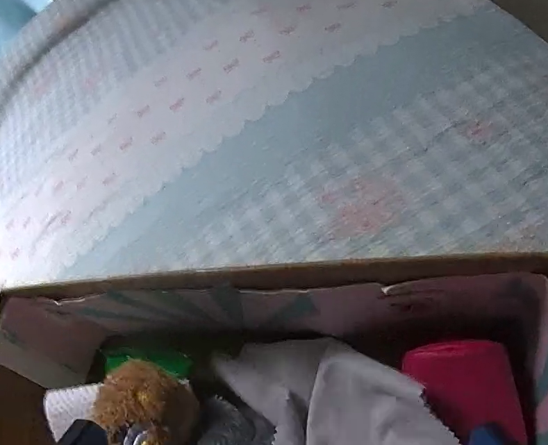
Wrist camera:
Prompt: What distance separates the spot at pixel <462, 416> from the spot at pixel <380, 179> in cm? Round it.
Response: about 17 centimetres

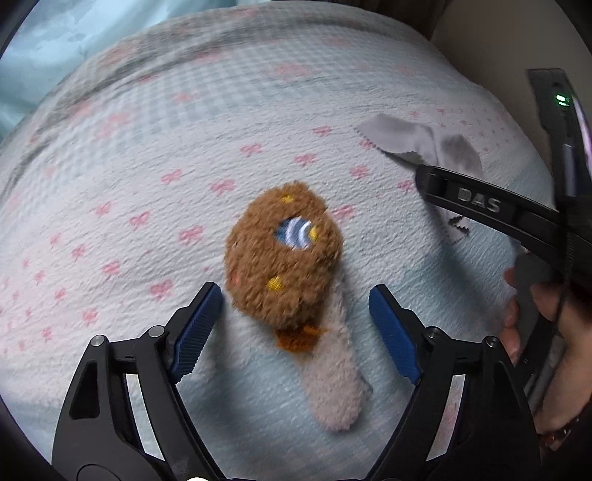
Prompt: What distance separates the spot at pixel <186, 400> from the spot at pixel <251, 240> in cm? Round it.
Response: about 9 centimetres

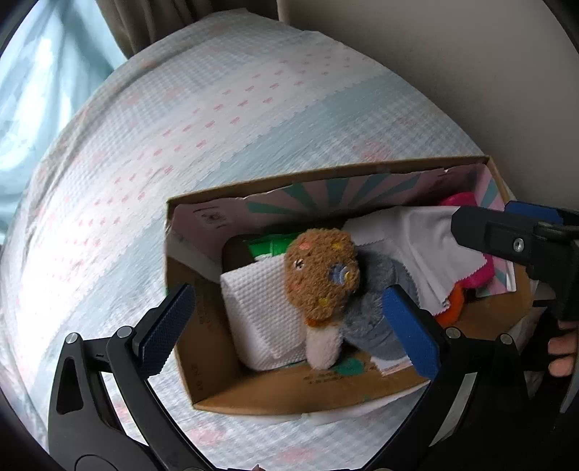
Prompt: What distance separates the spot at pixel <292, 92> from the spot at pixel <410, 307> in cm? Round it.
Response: about 34 centimetres

